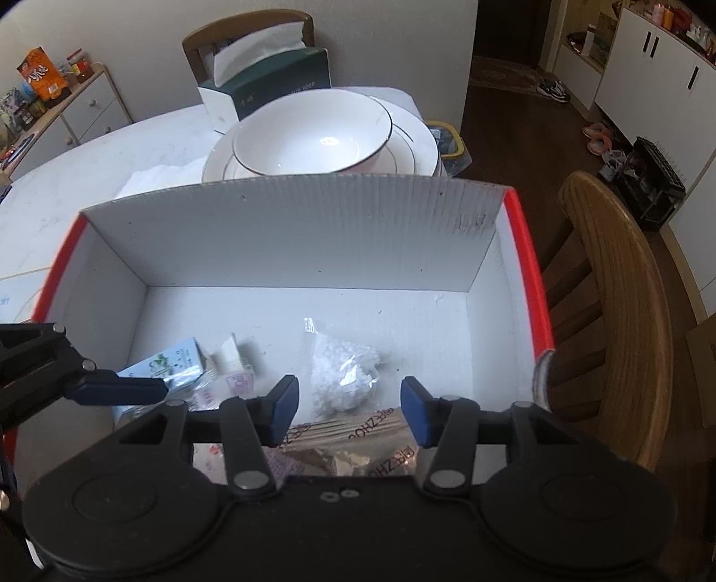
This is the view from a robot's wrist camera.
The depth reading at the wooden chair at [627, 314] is 22.7 centimetres.
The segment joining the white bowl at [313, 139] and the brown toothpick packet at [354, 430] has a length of 21.6 centimetres.
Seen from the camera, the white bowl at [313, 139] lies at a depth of 24.4 centimetres.
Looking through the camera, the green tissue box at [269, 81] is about 30.7 centimetres away.
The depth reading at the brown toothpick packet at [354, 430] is 17.5 centimetres.
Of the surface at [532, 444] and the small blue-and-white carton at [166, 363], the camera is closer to the surface at [532, 444].
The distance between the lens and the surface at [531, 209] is 124.2 centimetres.
